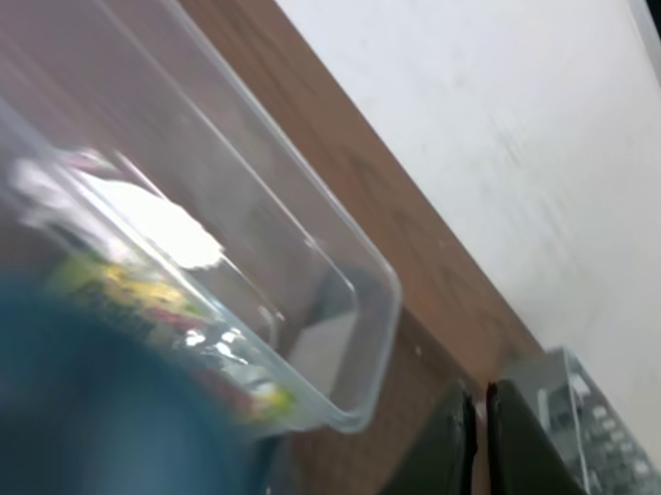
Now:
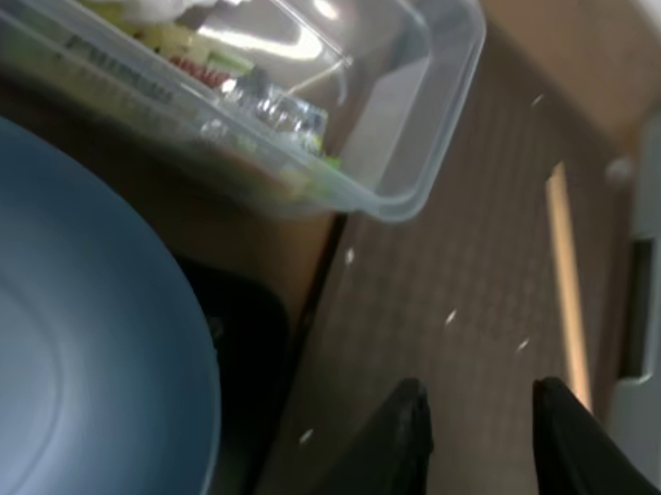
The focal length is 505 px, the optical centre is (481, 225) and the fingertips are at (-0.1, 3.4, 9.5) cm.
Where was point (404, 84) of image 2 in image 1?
[335, 331]
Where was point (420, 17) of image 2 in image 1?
[349, 283]
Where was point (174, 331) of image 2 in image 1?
out of view
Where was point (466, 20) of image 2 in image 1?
[387, 286]
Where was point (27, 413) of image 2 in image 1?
out of view
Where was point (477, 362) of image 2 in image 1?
out of view
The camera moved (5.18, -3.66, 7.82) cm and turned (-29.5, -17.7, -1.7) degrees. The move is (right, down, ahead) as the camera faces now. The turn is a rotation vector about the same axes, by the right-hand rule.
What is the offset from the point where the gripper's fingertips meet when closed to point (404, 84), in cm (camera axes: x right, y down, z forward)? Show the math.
Match in image 1: (335, 331)
Lens distortion: small
Without the rotation = (335, 331) rotated by (29.5, 17.7, 1.7) degrees = (497, 61)
Disparity in x = 497 − 404 = 93 px
Pixels from centre = 497 − 481 = 16 px
Depth = (focal length × move right − pixels from centre × move ahead) ÷ disparity = (505 × 5.18 − 16 × 7.82) ÷ 93 = (2615.9 − 125.12) ÷ 93 = 2490.78 ÷ 93 = 26.8 cm
Right of the camera = (x − centre x) × depth ÷ focal length = (404 − 481) × 26.8 ÷ 505 = -4.1 cm
Down from the camera = (y − centre y) × depth ÷ focal length = (84 − 225) × 26.8 ÷ 505 = -7.5 cm
Offset = (right, down, depth) − fingertips = (-4.1, -7.5, 26.8) − (-0.1, 3.4, 9.5) = (-4.0, -10.9, 17.3) cm
Between the fingers? no
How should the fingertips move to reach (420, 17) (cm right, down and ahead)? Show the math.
Match in image 1: (349, 283)
Lens distortion: small
Without the rotation = (349, 283) rotated by (29.5, 17.7, 1.7) degrees = (510, 10)
Disparity in x = 510 − 420 = 90 px
Pixels from centre = 510 − 481 = 29 px
Depth = (focal length × move right − pixels from centre × move ahead) ÷ disparity = (505 × 5.18 − 29 × 7.82) ÷ 90 = (2615.9 − 226.78) ÷ 90 = 2389.12 ÷ 90 = 26.5 cm
Right of the camera = (x − centre x) × depth ÷ focal length = (420 − 481) × 26.5 ÷ 505 = -3.2 cm
Down from the camera = (y − centre y) × depth ÷ focal length = (17 − 225) × 26.5 ÷ 505 = -10.9 cm
Offset = (right, down, depth) − fingertips = (-3.2, -10.9, 26.5) − (-0.1, 3.4, 9.5) = (-3.1, -14.3, 17.0) cm
Between the fingers? no
